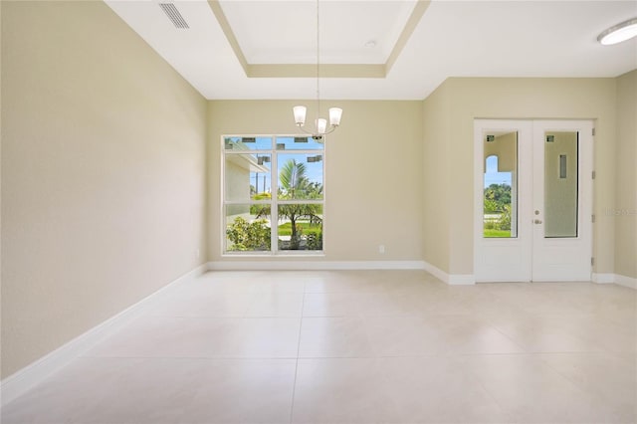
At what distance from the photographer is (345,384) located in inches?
74.3

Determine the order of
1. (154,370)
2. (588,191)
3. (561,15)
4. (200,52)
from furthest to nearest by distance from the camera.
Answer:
(588,191)
(200,52)
(561,15)
(154,370)

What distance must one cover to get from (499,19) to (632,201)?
3.23 m

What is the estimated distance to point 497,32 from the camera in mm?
3104

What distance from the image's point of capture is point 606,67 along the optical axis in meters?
3.90

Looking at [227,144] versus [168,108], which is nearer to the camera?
[168,108]

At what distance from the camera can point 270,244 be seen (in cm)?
535

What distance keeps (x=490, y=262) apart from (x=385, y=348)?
2771 millimetres

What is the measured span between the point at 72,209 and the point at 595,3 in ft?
15.7

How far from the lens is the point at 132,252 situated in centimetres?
300

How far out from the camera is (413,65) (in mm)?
3816

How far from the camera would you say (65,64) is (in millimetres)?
2178

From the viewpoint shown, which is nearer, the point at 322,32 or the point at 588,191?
the point at 322,32

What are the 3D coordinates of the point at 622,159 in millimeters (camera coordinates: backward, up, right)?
(-4121, 728, 4236)

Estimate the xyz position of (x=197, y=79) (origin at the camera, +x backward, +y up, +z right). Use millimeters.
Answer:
(-4223, 1897, -1726)

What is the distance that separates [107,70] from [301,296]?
304cm

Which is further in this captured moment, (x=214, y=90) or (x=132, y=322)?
(x=214, y=90)

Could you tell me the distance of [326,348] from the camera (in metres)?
2.36

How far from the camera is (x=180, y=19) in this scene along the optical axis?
2.85 meters

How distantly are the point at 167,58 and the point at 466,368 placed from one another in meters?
4.39

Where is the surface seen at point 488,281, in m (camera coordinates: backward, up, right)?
(-4.29, -1.00, 2.46)

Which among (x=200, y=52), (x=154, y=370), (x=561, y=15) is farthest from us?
(x=200, y=52)

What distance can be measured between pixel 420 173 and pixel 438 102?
3.95 ft
